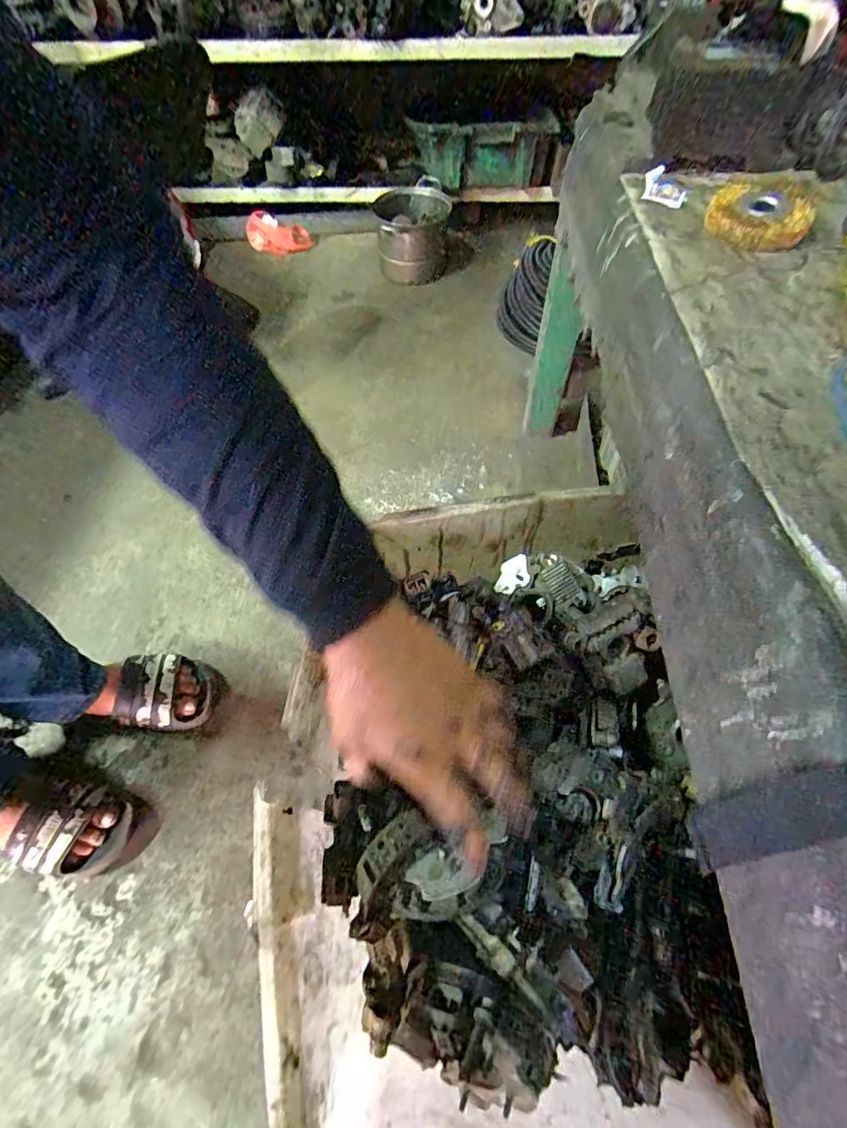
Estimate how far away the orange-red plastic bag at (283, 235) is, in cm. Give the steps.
Edges: (246, 221), (312, 246)
Physical size across the line of sight ~ 22.9 cm
Apparent size = sqrt((312 - 246)**2 + (246 - 221)**2) = 71 px
Focal length ~ 490 px
Depth = focal length * physical size / apparent size = 490 * 22.9 / 71 = 158.0 cm
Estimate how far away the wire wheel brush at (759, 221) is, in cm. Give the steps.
Edges: (703, 215), (815, 219)
Physical size across the line of sight ~ 11.6 cm
Apparent size = sqrt((815 - 703)**2 + (219 - 215)**2) = 112 px
Depth = focal length * physical size / apparent size = 490 * 11.6 / 112 = 50.8 cm
